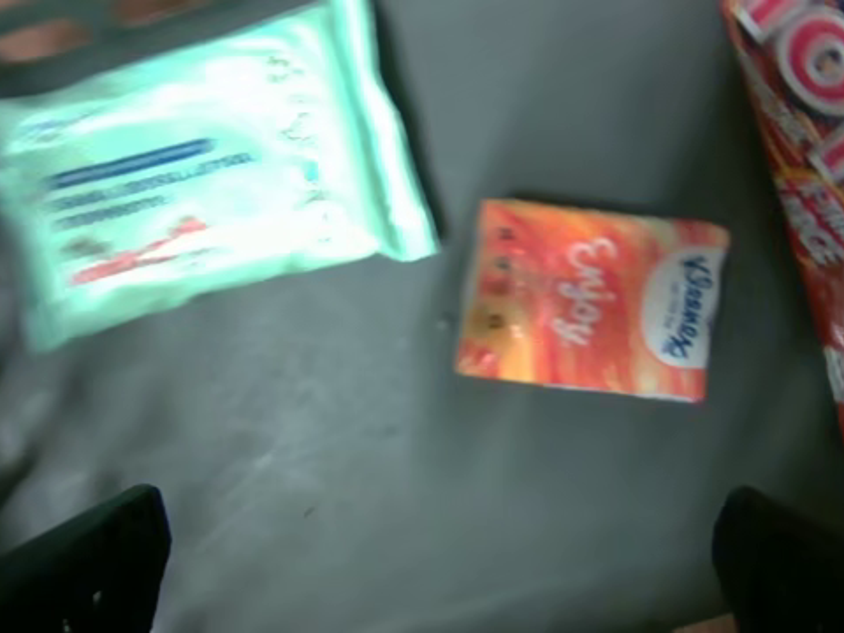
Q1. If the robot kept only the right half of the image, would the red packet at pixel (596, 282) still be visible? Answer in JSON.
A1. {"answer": "yes"}

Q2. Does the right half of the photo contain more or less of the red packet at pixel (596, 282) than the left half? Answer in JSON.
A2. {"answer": "more"}

